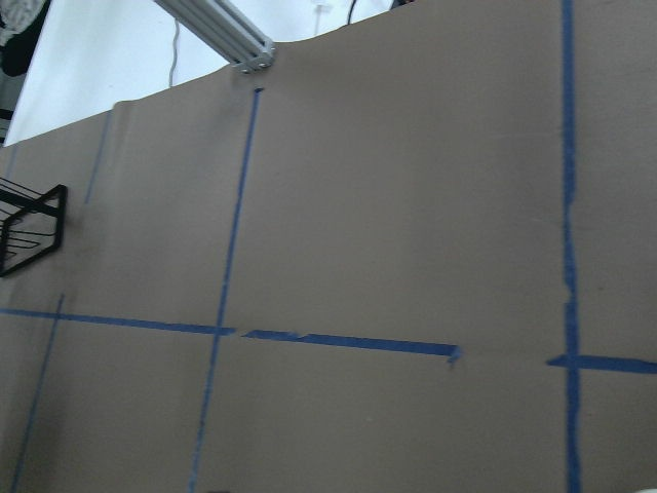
Q1. which of pixel x=375, y=292 and pixel x=564, y=423 does the camera see from farther away
A1. pixel x=375, y=292

Q2. Depth to pixel x=573, y=238, please.
A2. roughly 38.8 centimeters

Q3. What's the depth of pixel x=447, y=157 in this frame?
A3. roughly 47.4 centimeters

Q4. Next, the distance between pixel x=447, y=157 and pixel x=573, y=238.
A4. roughly 14.5 centimeters

